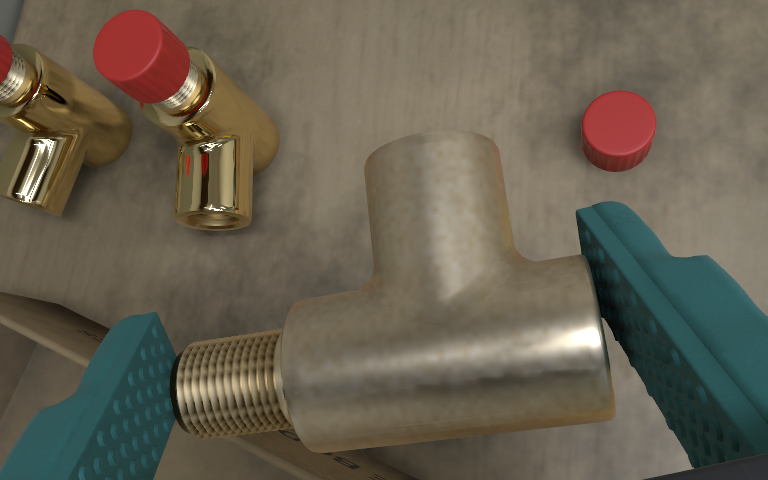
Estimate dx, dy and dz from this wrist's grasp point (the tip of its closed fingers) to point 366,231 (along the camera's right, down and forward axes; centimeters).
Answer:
(-0.5, -1.6, 13.7)

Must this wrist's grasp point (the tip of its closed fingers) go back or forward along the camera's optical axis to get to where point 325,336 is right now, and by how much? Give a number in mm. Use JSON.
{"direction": "back", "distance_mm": 18}

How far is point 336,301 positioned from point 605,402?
0.177 feet

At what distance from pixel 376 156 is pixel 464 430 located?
5.7 cm

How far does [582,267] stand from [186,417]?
8.5cm

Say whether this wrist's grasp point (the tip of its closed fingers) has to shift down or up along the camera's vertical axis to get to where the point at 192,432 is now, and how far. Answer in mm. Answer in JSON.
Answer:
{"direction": "down", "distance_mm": 27}

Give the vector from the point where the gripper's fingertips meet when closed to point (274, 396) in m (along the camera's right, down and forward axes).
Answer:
(-0.019, 0.018, -0.011)

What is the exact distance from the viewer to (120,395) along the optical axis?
127 millimetres

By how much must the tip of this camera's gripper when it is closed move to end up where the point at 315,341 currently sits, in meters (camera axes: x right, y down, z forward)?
(-0.011, 0.006, -0.018)

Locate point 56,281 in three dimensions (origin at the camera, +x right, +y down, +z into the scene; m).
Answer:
(-0.149, 0.019, 0.321)

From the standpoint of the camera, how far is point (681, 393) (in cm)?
10.1

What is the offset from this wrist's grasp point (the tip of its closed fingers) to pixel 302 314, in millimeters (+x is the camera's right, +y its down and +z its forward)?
(-14, 2, -12)

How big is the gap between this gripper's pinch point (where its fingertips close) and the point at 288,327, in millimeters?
22

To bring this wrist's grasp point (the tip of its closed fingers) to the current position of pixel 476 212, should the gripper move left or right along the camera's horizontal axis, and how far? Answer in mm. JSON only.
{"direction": "right", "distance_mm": 20}

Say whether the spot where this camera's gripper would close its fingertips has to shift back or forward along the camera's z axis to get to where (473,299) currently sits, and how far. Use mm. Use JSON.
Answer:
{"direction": "back", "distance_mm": 22}

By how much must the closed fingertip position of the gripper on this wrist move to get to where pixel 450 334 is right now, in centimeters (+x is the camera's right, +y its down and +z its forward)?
(1.4, 0.4, -2.4)

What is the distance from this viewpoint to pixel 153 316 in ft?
0.490

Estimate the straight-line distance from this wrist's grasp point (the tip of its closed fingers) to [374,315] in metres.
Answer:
0.018

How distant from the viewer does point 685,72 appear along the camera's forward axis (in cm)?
27.1

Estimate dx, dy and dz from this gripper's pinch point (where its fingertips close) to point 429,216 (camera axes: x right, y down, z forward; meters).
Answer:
(0.011, -0.017, -0.016)
